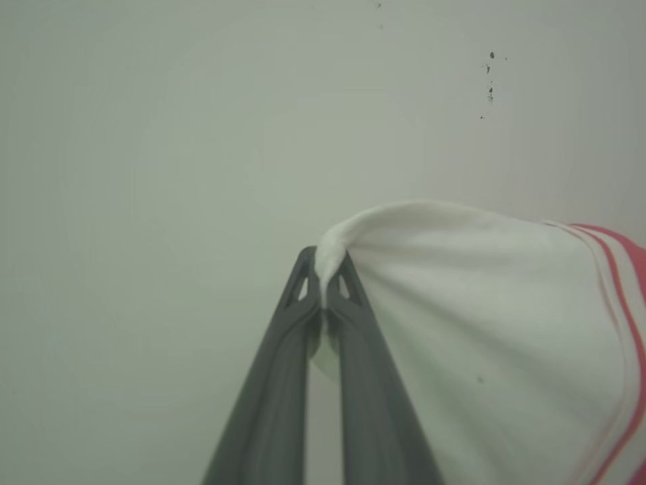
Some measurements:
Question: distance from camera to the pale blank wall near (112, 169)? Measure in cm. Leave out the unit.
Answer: 27.7

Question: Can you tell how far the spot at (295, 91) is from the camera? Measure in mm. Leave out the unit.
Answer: 277

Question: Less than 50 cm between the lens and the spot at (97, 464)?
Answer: yep

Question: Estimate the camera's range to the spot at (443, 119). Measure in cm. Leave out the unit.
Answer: 29.2

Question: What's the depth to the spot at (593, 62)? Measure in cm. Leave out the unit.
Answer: 27.9

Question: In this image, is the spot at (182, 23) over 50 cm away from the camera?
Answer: nope

